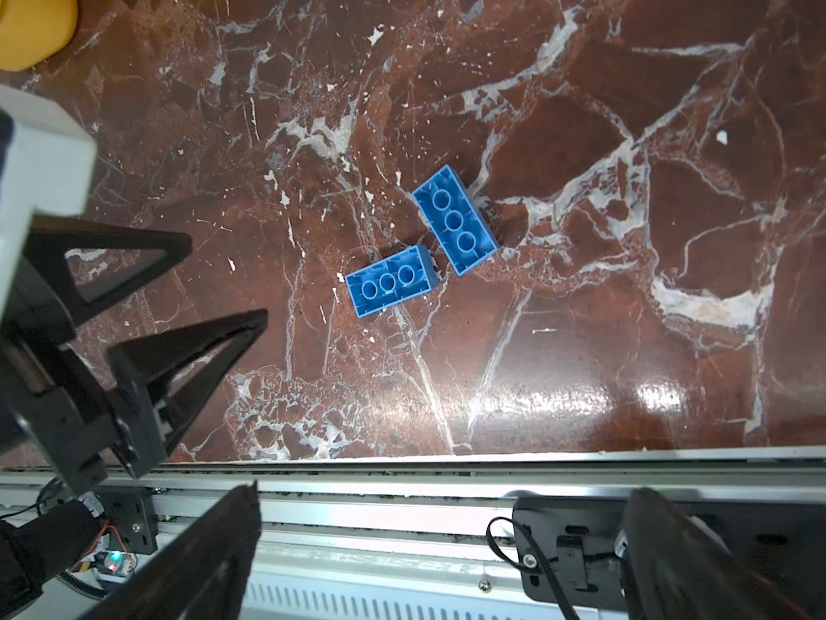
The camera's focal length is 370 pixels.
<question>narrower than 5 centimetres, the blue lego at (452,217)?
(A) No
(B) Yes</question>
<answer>B</answer>
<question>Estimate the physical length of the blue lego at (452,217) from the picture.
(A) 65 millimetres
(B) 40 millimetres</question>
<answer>A</answer>
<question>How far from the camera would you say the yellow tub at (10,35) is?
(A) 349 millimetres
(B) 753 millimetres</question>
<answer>A</answer>
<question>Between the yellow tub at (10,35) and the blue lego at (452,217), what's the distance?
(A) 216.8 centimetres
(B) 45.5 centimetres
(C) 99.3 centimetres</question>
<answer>B</answer>
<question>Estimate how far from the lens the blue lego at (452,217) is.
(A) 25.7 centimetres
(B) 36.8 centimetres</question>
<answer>A</answer>
